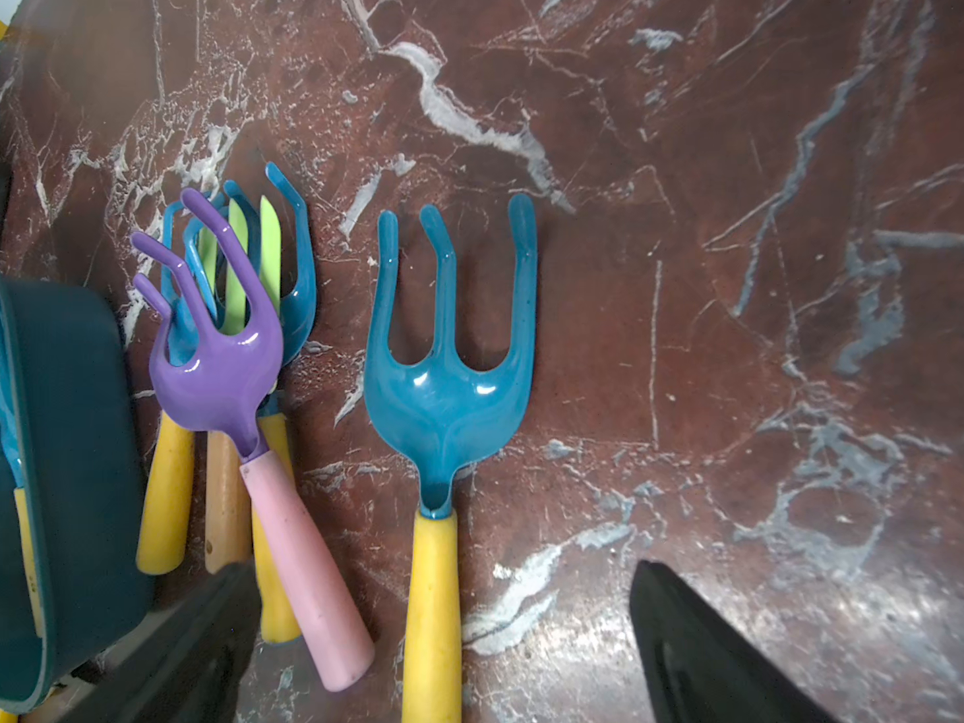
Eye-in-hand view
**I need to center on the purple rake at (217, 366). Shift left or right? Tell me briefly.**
Confirmed: left.

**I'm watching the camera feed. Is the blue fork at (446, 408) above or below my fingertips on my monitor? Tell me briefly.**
The blue fork at (446, 408) appears above the fingertips in the photo.

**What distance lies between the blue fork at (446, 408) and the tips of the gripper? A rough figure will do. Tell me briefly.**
Something like 3 inches.

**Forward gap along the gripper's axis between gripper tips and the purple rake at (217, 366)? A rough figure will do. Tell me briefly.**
Estimated 5 inches.

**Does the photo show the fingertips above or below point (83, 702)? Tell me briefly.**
The fingertips appear above point (83, 702) in the photo.

